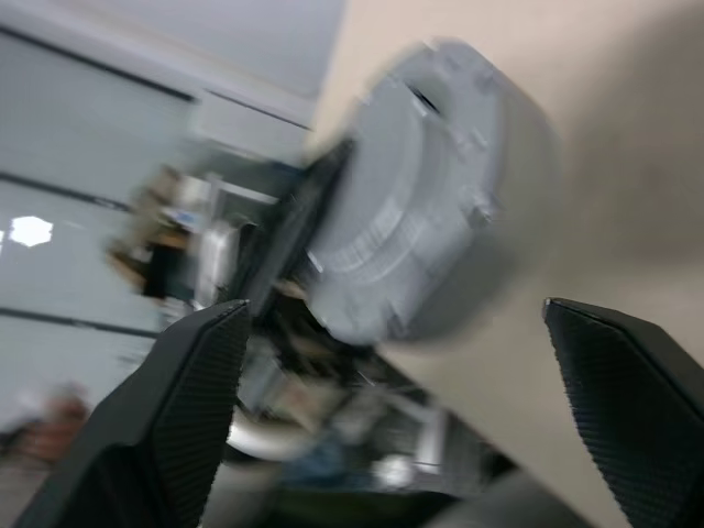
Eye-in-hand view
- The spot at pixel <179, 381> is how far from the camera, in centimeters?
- Looks like 6.4 centimeters.
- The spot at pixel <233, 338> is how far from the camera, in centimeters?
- Looks like 8.8 centimeters.
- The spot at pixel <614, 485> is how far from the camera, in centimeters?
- Looks like 7.6 centimeters.
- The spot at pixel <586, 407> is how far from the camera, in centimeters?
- Looks like 8.4 centimeters.
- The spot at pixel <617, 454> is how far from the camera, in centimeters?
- Looks like 7.5 centimeters.
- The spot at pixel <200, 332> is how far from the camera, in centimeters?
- Looks like 7.5 centimeters.
